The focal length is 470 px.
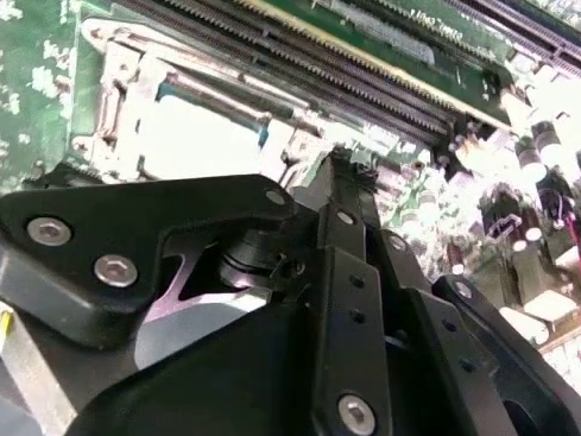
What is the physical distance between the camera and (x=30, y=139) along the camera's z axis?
20.6 cm

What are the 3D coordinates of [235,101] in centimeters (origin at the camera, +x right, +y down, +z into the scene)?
(-2.0, -4.2, 17.0)

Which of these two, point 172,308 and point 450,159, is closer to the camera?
point 172,308

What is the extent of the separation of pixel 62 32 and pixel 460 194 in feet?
0.526

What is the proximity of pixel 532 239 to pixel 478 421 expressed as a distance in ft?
0.441

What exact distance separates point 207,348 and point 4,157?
0.633ft

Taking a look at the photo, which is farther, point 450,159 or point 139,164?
point 139,164

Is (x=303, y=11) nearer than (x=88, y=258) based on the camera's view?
No

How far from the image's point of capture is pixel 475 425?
6.8 centimetres

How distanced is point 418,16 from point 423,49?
0.015m

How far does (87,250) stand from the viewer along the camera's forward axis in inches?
2.90

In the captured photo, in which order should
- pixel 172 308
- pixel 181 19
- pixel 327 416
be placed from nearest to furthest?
pixel 327 416 → pixel 172 308 → pixel 181 19

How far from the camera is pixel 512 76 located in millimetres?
150

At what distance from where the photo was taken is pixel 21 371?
0.237ft

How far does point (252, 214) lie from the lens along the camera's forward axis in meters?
0.102

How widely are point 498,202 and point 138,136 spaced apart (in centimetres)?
14.6

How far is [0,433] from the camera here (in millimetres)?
185

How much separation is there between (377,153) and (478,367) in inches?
4.41

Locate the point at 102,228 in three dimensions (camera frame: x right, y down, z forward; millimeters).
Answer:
(-31, 2, 79)

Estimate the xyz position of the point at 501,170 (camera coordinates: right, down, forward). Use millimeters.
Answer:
(81, -18, 177)

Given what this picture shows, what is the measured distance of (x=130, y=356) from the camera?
0.074 meters

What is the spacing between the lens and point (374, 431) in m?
0.061

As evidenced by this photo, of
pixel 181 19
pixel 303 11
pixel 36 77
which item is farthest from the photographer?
pixel 36 77
